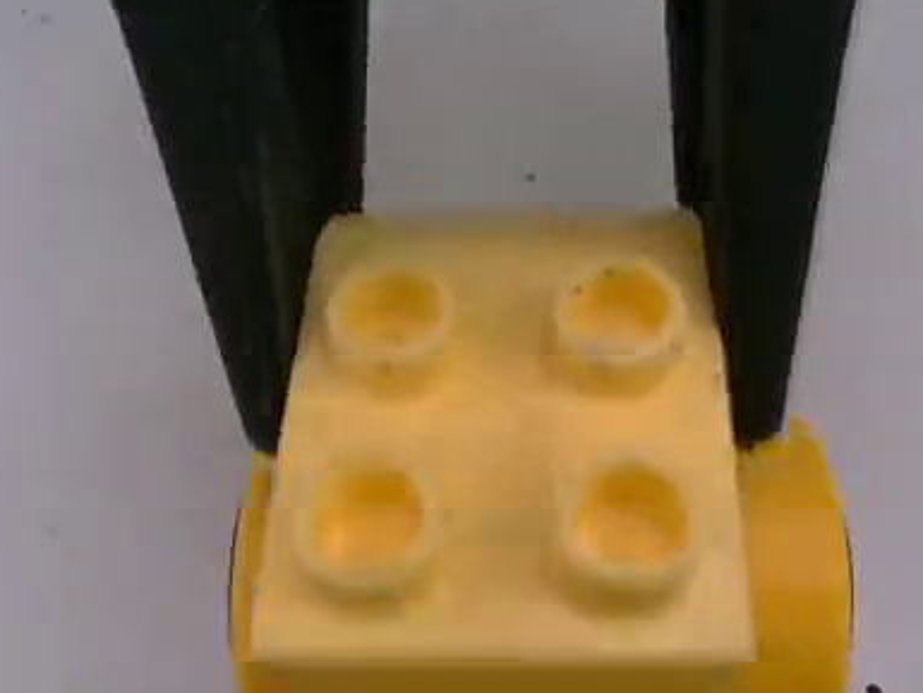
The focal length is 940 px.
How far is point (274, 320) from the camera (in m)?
0.07
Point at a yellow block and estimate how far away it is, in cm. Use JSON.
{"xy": [507, 533], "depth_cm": 6.7}
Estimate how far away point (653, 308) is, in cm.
7.1
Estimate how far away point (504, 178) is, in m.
0.15
